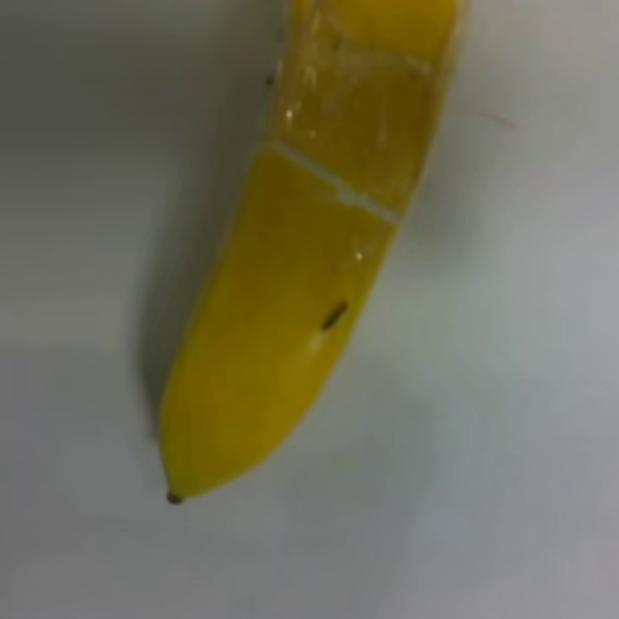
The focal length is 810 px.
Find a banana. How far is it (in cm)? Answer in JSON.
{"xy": [311, 291], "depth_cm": 15.9}
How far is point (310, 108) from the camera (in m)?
0.15
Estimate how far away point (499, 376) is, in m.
0.20
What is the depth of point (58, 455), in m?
0.20
